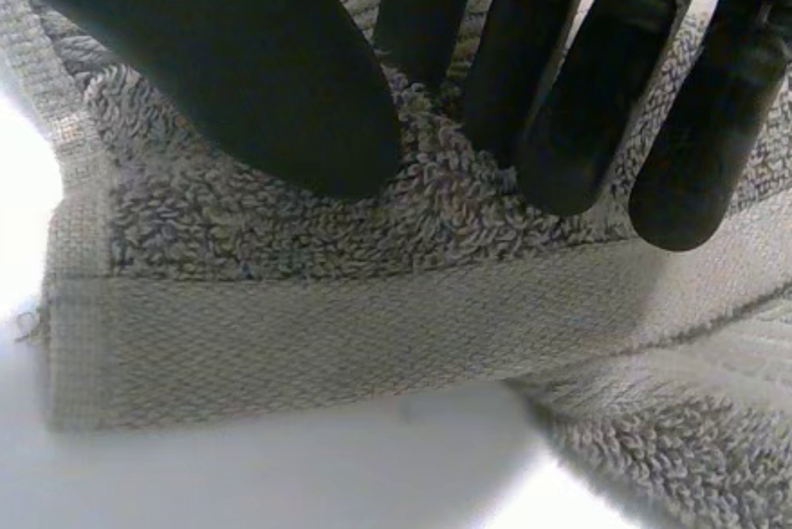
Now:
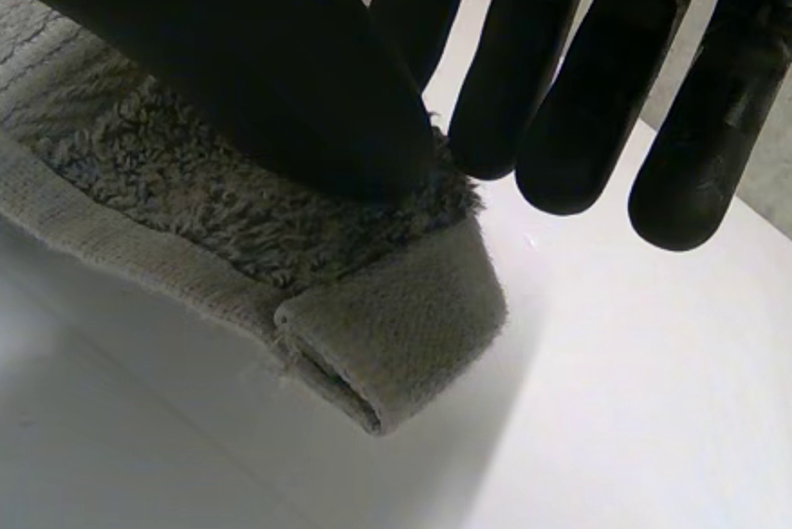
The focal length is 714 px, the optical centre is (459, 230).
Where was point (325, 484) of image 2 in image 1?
out of view
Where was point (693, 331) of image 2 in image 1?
out of view
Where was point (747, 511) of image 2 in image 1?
out of view
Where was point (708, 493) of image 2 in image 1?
out of view
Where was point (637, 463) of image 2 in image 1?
out of view
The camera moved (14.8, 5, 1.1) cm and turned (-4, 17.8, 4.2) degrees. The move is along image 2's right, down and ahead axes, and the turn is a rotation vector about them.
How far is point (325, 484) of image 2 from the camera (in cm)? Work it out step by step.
In image 1: out of view, so can't triangulate
Estimated depth ~ 16.0 cm
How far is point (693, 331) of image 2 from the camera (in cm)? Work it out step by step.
In image 1: out of view, so can't triangulate
Estimated depth ~ 34.3 cm
